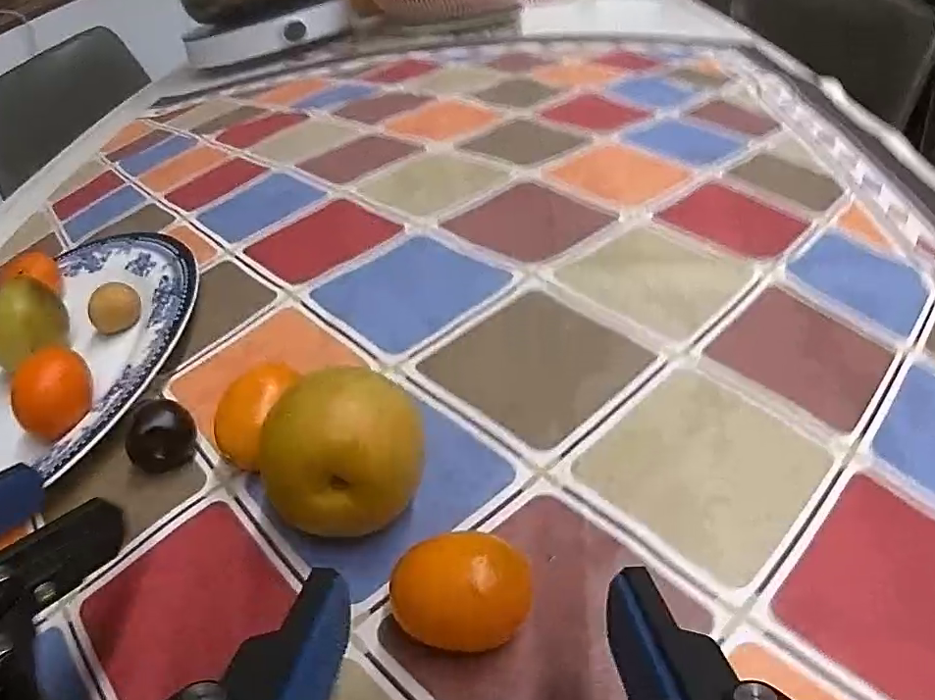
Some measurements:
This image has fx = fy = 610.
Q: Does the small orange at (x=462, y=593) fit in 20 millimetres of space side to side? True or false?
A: false
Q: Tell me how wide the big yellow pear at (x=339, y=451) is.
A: Approximately 47 millimetres.
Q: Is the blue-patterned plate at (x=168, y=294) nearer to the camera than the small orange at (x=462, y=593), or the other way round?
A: The small orange is in front.
